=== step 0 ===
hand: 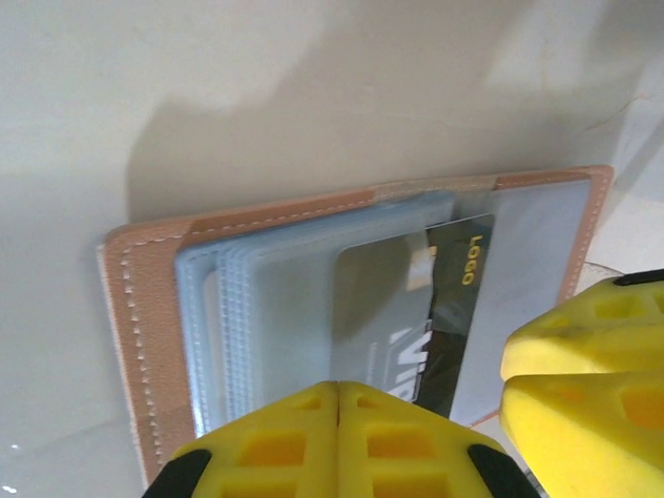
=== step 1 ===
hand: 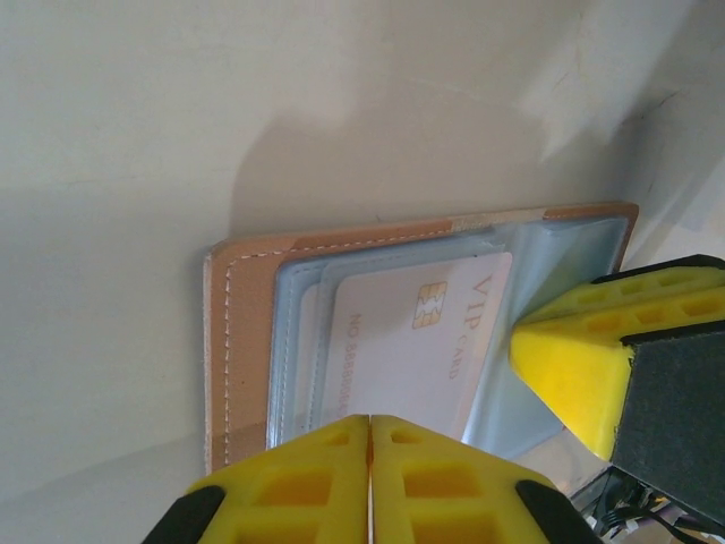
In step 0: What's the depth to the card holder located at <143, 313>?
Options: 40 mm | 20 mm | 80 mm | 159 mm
80 mm
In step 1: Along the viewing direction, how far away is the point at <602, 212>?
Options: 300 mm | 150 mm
150 mm
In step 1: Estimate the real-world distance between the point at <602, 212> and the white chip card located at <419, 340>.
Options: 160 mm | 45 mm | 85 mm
85 mm
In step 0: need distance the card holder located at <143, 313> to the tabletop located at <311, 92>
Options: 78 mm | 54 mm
54 mm
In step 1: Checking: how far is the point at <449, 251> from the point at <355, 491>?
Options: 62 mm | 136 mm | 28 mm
62 mm
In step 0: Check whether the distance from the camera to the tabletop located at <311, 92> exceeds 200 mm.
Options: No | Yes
No
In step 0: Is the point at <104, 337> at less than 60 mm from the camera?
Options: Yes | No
No
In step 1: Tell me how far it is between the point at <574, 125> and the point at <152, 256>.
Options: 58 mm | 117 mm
117 mm
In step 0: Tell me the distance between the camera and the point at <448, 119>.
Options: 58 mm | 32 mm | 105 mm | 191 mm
105 mm
